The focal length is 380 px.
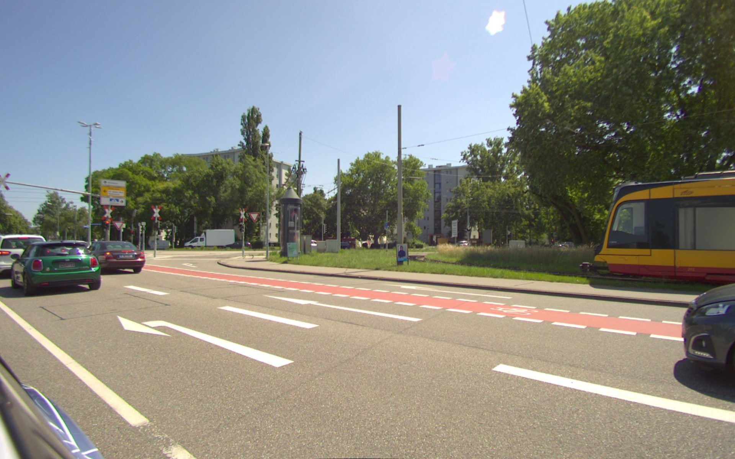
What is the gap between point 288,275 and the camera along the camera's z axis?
60.2 feet

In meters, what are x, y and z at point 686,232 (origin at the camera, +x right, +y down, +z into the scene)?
(10.01, 0.12, 11.76)

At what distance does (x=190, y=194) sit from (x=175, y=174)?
32.9 feet

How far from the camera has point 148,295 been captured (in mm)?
10088

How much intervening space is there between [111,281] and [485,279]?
45.3 feet

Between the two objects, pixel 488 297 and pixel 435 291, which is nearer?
pixel 488 297

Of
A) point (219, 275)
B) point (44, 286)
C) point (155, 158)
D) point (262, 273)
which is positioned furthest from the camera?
point (155, 158)

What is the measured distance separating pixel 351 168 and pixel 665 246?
220 feet

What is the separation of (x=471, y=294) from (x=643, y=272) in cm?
605

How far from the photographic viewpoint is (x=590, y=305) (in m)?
9.21

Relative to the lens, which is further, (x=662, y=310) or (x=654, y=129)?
(x=654, y=129)

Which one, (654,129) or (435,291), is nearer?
(435,291)

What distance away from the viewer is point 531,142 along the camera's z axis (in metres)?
24.5

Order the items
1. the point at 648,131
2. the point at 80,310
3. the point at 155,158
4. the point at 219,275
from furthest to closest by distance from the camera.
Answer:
the point at 155,158
the point at 648,131
the point at 219,275
the point at 80,310

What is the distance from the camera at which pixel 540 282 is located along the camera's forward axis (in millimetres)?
13250

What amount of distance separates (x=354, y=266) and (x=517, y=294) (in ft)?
32.9

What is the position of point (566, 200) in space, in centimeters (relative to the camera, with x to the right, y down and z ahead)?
(1875, -251, 3498)

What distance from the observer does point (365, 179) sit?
251 ft

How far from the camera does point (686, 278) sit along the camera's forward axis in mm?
11732

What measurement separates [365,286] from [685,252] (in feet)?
32.7

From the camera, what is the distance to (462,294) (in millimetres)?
11060

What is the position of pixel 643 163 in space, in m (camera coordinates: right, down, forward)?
(17.98, -4.04, 24.36)

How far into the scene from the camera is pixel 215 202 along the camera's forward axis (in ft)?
226
